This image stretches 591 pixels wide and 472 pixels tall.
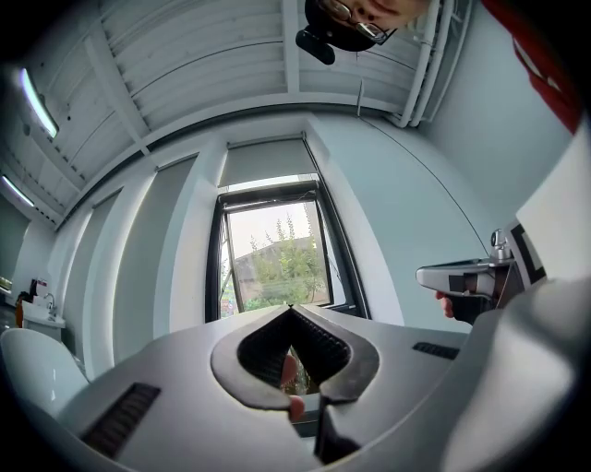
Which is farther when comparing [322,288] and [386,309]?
[322,288]

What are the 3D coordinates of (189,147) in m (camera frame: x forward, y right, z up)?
(1.056, -1.027, 0.879)

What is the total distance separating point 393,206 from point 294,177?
2.165 ft

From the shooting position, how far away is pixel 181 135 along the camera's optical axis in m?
1.063

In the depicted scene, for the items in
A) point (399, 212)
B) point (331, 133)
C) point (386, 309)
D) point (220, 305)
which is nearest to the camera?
point (386, 309)

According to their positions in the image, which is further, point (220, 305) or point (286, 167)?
point (286, 167)

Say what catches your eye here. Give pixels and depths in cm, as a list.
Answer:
- pale grey panel [269, 162]: 101.9 cm

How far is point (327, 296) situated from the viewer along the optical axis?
95.7cm

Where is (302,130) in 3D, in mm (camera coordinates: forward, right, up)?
(1153, 87, 1023)

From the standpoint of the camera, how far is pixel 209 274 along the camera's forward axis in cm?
66.7

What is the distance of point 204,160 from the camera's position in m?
0.733

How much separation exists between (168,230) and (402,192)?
3.713 feet

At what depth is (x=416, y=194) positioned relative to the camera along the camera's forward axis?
587mm

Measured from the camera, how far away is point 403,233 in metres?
0.477

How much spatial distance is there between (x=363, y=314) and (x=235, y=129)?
5.429ft

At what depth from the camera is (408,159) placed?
0.769m

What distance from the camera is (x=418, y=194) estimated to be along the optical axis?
592 millimetres

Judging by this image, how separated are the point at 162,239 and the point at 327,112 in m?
1.847
